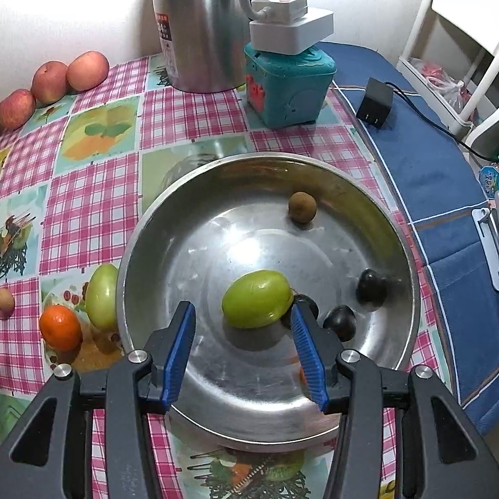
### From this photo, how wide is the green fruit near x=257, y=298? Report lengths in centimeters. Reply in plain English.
In reality, the green fruit near x=257, y=298 is 5.0 centimeters wide.

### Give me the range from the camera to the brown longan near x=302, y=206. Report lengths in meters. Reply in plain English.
The z-distance from the camera to the brown longan near x=302, y=206 is 0.212 meters.

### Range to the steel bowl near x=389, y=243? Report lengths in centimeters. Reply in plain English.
Relative to the camera, the steel bowl near x=389, y=243 sits at a depth of 19.3 centimeters.

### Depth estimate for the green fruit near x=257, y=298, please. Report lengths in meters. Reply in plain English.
From the viewpoint of this photo, the green fruit near x=257, y=298 is 0.166 meters away.

